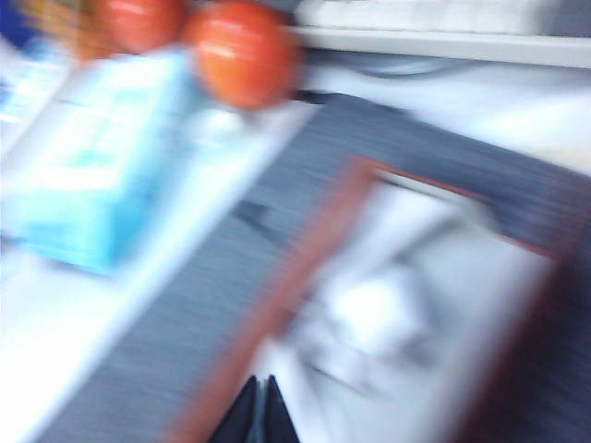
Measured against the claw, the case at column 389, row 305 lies right.
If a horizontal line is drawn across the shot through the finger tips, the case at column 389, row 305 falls above it.
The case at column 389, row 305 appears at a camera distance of 6 in.
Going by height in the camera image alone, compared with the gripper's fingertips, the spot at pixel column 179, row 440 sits lower.
